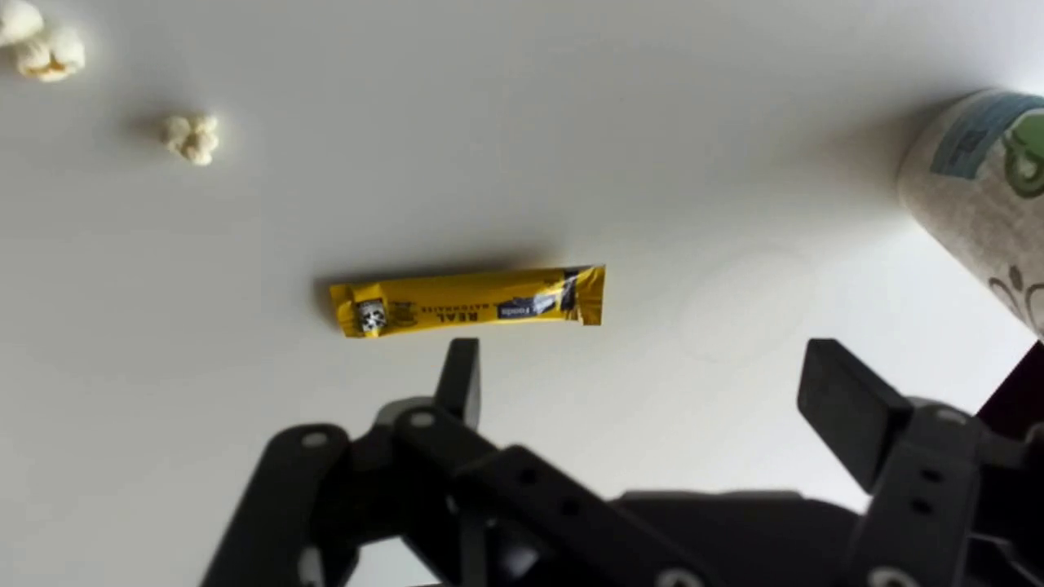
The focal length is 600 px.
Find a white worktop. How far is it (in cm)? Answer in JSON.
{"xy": [205, 399], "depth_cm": 26.1}
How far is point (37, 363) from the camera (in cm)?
23.5
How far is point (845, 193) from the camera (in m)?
0.26
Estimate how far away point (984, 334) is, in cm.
33.3
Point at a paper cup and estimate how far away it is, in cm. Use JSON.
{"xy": [979, 191], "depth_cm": 21.2}
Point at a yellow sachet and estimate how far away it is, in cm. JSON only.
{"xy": [465, 302], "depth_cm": 23.7}
